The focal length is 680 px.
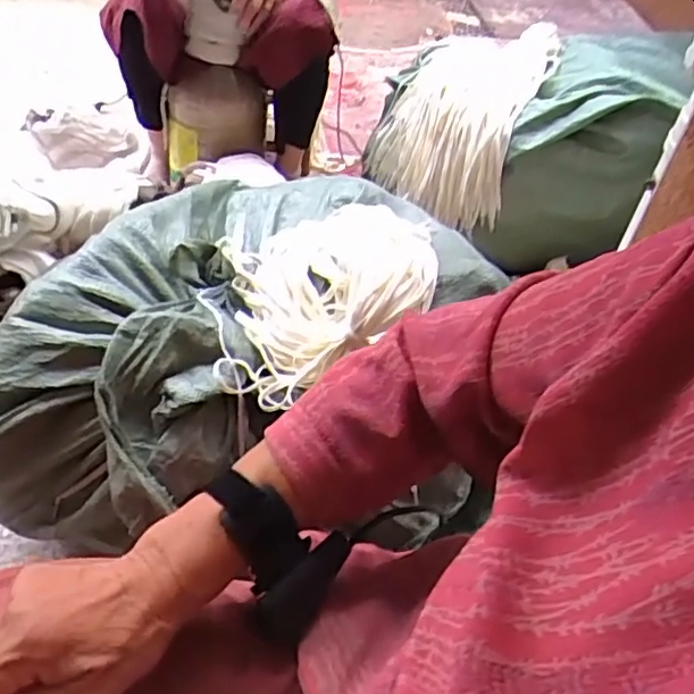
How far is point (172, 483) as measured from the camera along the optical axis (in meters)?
0.70

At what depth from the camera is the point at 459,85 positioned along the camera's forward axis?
1.32 metres

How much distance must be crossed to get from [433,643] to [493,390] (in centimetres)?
12.9

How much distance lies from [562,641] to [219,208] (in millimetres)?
860

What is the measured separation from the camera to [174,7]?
46.65 inches

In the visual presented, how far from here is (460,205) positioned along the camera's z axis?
1300 mm

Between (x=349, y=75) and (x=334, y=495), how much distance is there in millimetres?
2142

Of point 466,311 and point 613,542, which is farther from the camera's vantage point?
point 466,311

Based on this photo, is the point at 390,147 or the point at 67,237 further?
the point at 390,147

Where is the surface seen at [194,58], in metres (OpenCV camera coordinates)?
(-0.302, -0.572, 1.342)

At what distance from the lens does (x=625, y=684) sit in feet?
0.75

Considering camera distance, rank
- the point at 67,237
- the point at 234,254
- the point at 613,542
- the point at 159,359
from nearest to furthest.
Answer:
the point at 613,542 < the point at 159,359 < the point at 234,254 < the point at 67,237

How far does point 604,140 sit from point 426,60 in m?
0.42

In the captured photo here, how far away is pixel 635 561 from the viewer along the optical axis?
0.799 ft

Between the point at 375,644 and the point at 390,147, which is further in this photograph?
the point at 390,147

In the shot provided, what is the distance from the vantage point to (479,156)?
1.28 meters

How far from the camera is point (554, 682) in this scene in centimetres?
24.6

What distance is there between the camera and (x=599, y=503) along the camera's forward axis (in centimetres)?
27.7

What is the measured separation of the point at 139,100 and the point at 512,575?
1.35 metres

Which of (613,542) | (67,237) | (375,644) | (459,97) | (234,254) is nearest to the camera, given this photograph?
(613,542)

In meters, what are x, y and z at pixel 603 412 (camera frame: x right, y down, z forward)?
(0.101, 0.026, 0.271)

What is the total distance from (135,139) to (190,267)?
1047 millimetres

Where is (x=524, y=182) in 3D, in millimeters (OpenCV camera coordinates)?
(331, -308, 1279)
